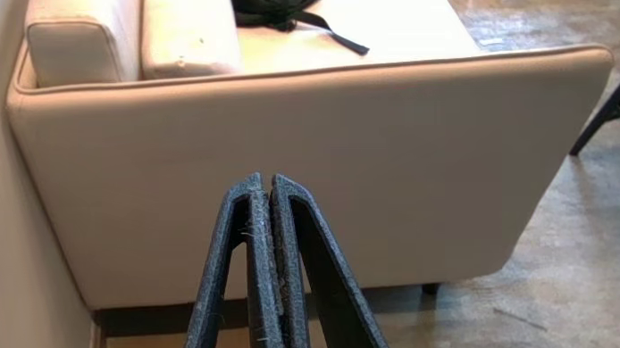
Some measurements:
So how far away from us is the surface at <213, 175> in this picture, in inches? 34.8in.
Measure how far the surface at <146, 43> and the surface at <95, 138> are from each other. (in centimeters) 20.4cm.
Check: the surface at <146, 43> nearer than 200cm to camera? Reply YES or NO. YES.
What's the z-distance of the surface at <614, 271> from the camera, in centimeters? 145.8cm.
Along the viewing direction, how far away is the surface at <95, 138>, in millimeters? 783mm.
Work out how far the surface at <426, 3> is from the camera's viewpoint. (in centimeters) 145.8cm.
